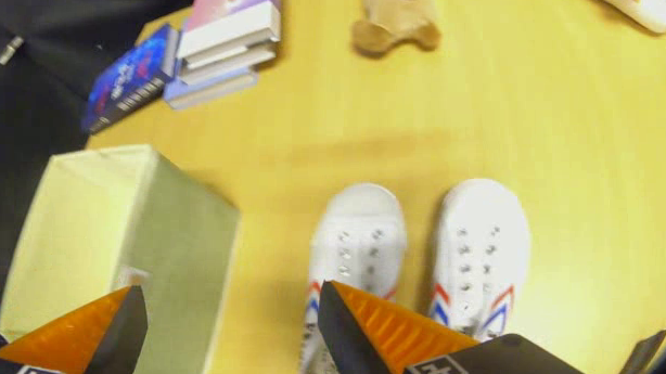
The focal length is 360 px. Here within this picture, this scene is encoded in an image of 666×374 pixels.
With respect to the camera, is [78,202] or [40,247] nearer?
[40,247]

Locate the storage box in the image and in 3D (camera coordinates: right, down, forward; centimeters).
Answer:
(119,254), at (-16.4, 6.7, 24.3)

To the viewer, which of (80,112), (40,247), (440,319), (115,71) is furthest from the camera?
(80,112)

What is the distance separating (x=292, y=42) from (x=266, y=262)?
397 mm

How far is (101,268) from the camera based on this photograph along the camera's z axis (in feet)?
1.36

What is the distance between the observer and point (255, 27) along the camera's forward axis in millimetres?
429

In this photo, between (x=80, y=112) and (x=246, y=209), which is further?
(x=80, y=112)

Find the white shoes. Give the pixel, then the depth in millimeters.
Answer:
(477, 244), 281 millimeters

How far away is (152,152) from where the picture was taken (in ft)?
0.93

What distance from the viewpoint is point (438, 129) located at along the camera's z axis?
15.34 inches

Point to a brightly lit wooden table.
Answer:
(537,102)

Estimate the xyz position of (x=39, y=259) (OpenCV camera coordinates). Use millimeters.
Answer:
(-345, 118, 320)

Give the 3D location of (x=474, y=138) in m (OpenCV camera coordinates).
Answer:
(0.159, -0.055, 0.369)

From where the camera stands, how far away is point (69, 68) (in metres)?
0.85

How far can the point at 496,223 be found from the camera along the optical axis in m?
0.28

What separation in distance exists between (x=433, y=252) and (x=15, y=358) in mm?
335

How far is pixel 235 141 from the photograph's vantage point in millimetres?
486

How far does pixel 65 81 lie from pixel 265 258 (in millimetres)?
1026

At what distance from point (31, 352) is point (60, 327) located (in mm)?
20

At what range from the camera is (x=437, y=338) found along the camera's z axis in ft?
0.34
